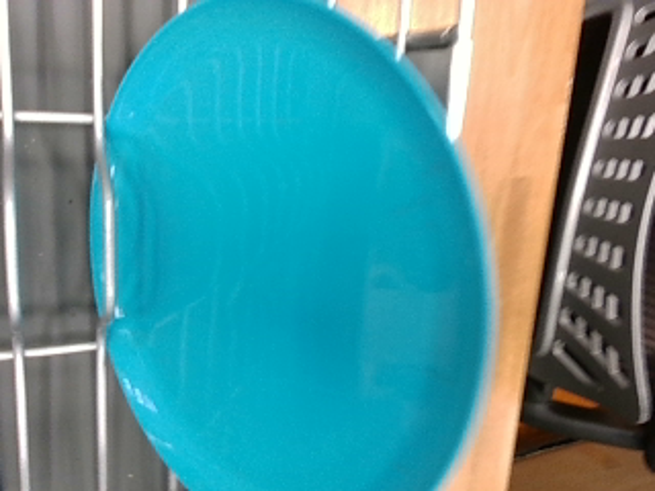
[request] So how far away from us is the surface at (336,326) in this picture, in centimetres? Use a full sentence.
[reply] The distance from the camera to the surface at (336,326) is 18.9 cm.
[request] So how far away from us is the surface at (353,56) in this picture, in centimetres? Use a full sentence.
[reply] The distance from the camera to the surface at (353,56) is 16.0 cm.
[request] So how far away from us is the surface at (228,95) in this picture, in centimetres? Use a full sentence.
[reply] The distance from the camera to the surface at (228,95) is 19.4 cm.
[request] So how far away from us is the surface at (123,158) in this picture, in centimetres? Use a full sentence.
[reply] The distance from the camera to the surface at (123,158) is 23.3 cm.
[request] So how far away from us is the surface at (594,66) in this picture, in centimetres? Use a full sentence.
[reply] The distance from the camera to the surface at (594,66) is 61.7 cm.
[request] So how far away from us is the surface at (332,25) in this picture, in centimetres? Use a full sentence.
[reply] The distance from the camera to the surface at (332,25) is 16.0 cm.
